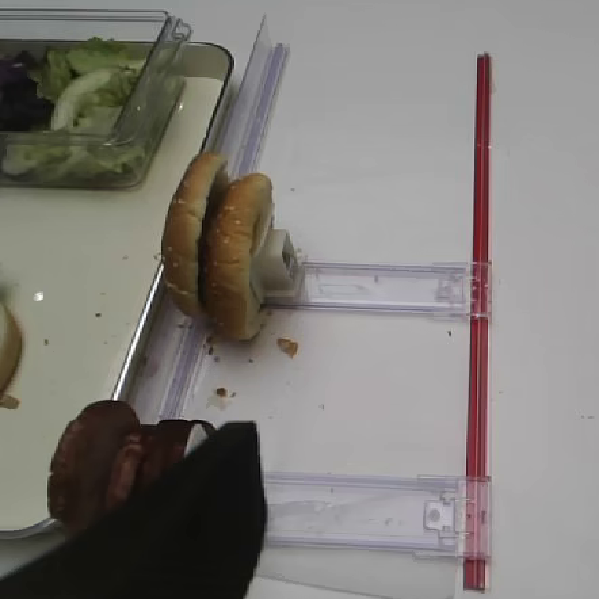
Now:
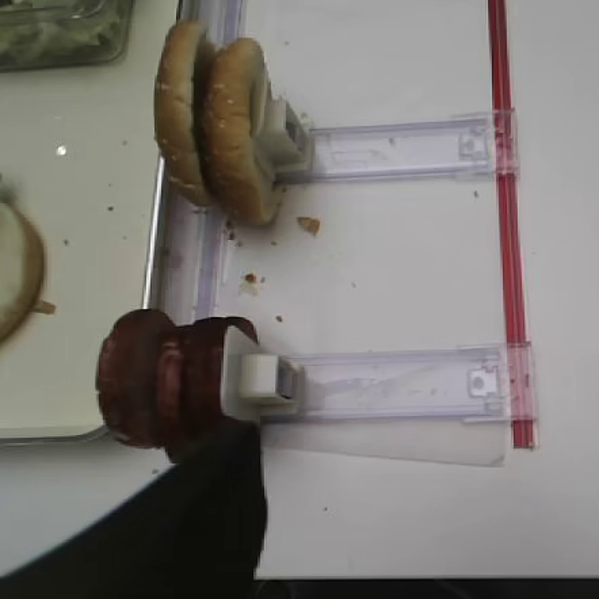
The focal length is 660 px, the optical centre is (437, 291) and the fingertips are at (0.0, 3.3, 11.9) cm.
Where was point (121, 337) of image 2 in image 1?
[88, 420]
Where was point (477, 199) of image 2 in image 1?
[450, 338]
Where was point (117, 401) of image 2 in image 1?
[67, 485]
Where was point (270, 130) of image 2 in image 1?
[267, 255]
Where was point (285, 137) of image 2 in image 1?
[280, 263]
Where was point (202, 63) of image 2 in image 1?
[217, 189]
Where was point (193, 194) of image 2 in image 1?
[184, 301]
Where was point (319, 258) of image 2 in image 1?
[292, 378]
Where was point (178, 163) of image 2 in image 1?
[177, 269]
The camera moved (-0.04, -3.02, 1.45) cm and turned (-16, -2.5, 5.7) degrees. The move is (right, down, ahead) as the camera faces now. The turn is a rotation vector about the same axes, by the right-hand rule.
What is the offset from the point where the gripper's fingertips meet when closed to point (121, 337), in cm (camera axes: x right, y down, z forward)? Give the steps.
Match in image 1: (88, 420)
Lens distortion: small
Corrected for the turn = (88, 420) rotated by (16, 2.5, -5.7) degrees = (136, 265)
Shift in y = 265 − 337 = -72 px
Pixels from centre = 265 − 291 = -26 px
Depth = (focal length × move down − pixels from centre × move ahead) ÷ shift = (660 × (-3.02) − (-26) × 1.45) ÷ (-72) = (-1993.2 − (-37.7)) ÷ (-72) = -1955.5 ÷ (-72) = 27.2 cm
Right of the camera ≈ -12.8 cm
Down from the camera ≈ 1.9 cm
Offset = (right, down, depth) − fingertips = (-12.8, 1.9, 27.2) − (0.0, 3.3, 11.9) = (-12.8, -1.4, 15.3) cm
Is that point where the fingertips would close? no
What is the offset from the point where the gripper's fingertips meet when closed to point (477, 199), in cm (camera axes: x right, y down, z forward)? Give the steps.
Match in image 1: (450, 338)
Lens distortion: small
Corrected for the turn = (450, 338) rotated by (16, 2.5, -5.7) degrees = (475, 149)
Shift in y = 149 − 199 = -50 px
Pixels from centre = 149 − 291 = -142 px
Depth = (focal length × move down − pixels from centre × move ahead) ÷ shift = (660 × (-3.02) − (-142) × 1.45) ÷ (-50) = (-1993.2 − (-205.9)) ÷ (-50) = -1787.3 ÷ (-50) = 35.7 cm
Right of the camera = (x − centre x) × depth ÷ focal length = (477 − 437) × 35.7 ÷ 660 = 2.2 cm
Down from the camera = (y − centre y) × depth ÷ focal length = (199 − 291) × 35.7 ÷ 660 = -5.0 cm
Offset = (right, down, depth) − fingertips = (2.2, -5.0, 35.7) − (0.0, 3.3, 11.9) = (2.2, -8.3, 23.8) cm
Is that point where the fingertips would close? no
